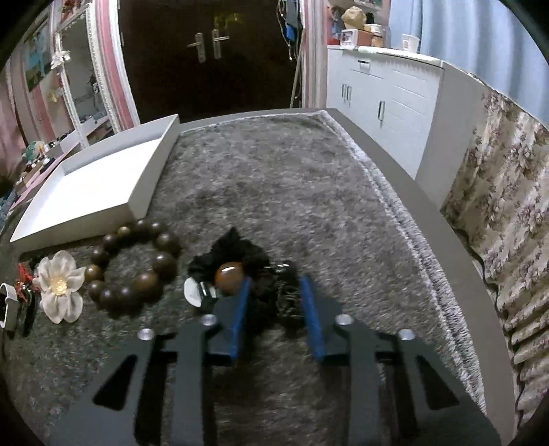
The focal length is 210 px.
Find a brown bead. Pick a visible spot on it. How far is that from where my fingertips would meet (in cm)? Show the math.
Where the fingertips would meet: pixel (276, 283), depth ≈ 12.9 cm
Brown bead: pixel (229, 276), depth ≈ 12.7 cm
Forward = object depth - fingertip depth = 12.7 - 12.9 = -0.2 cm
Right of the fingertips ≈ -2.9 cm
Down from the fingertips ≈ -0.5 cm
Total distance = √(forward² + right² + down²) = √((-0.2)² + (-2.9)² + (-0.5)²) = 2.9 cm
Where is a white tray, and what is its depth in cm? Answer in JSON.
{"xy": [102, 188], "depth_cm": 23.4}
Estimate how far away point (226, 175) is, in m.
0.225
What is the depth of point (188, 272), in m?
0.138
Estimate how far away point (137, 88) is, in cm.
122.1
